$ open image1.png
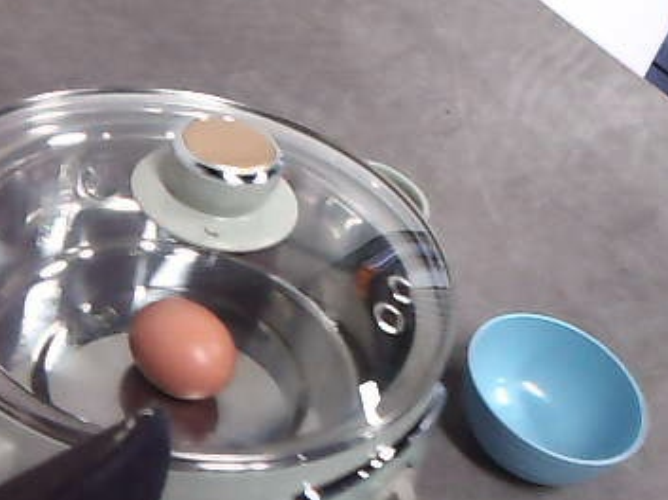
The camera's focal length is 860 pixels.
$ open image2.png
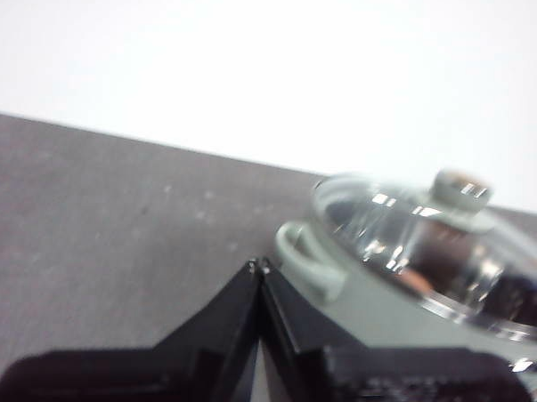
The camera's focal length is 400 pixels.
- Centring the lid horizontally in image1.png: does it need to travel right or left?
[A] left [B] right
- B
